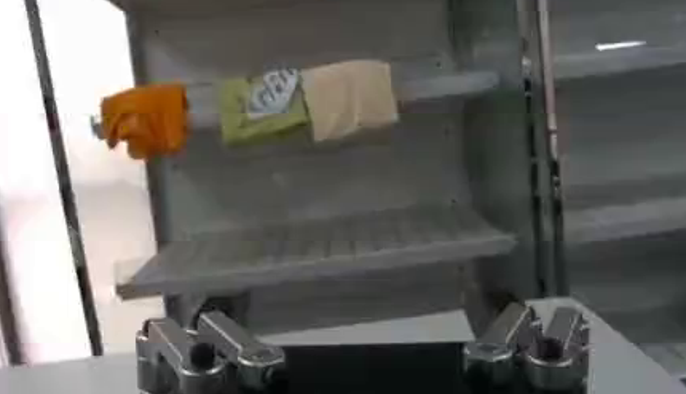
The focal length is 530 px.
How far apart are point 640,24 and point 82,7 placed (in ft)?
5.605

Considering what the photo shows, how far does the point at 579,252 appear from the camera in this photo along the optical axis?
153.8 centimetres

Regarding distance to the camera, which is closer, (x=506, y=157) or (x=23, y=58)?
(x=506, y=157)

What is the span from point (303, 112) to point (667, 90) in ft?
3.601

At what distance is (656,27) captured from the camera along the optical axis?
1.495 m

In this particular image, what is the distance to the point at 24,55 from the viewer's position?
174.3 centimetres

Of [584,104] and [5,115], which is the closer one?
[584,104]

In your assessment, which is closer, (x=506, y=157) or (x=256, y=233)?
(x=506, y=157)

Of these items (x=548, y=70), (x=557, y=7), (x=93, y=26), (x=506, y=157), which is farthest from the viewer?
(x=93, y=26)

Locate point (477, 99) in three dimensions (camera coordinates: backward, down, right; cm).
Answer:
(-140.0, -25.9, 35.9)

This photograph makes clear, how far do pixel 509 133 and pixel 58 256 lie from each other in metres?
1.550

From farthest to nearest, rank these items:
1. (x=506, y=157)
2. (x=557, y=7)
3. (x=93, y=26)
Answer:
(x=93, y=26) → (x=557, y=7) → (x=506, y=157)

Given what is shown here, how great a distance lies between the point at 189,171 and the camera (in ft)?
5.062

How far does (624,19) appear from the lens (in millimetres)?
1489

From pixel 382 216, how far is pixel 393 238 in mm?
226

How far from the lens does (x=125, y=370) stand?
1.999 ft

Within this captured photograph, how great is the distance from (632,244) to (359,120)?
37.66 inches

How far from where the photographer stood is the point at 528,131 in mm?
1050

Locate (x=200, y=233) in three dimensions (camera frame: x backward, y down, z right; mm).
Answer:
(-1567, 108, -421)

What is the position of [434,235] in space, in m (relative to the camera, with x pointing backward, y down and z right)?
(-1.263, 0.091, 0.219)

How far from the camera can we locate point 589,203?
1.380m

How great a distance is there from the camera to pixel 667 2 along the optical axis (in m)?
1.487

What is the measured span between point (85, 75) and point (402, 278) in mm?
1209
